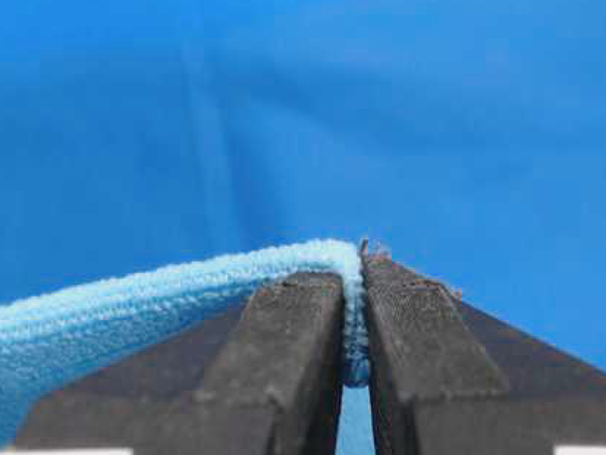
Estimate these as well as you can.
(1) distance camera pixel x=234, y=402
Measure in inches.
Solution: 3.6 inches
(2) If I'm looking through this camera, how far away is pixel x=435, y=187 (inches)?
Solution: 12.9 inches
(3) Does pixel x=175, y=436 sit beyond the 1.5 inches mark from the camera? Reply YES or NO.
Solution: YES
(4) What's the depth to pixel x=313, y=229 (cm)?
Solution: 32.3 centimetres
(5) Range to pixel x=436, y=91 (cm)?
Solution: 34.2 centimetres
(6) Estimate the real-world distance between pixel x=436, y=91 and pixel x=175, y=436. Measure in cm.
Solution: 27.2 centimetres
